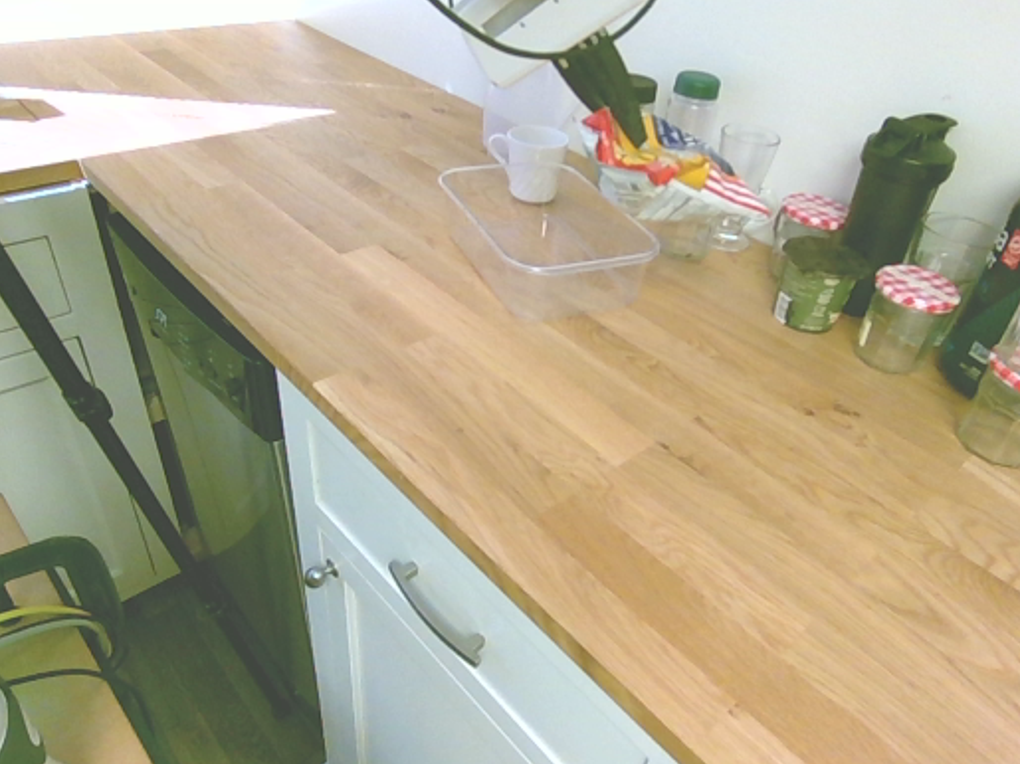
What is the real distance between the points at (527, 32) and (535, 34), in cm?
0.8
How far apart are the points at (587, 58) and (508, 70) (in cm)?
8.4
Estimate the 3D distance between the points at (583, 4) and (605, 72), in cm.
5.9
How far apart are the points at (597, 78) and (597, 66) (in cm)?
1.1
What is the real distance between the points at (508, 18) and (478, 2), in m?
0.03
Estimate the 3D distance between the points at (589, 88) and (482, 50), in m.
0.11
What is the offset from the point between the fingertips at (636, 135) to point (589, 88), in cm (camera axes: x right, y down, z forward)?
-4.3, -3.2, -2.3
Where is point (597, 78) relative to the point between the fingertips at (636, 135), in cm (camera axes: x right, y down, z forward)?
-3.7, -3.5, -3.5
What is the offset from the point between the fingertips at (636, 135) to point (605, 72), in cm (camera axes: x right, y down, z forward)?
-3.1, -3.7, -4.4
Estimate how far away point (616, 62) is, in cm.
63.8
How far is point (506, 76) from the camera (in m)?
0.69
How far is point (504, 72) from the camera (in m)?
0.69
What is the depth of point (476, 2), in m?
0.65
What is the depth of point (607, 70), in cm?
63.1
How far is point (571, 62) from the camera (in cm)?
64.3
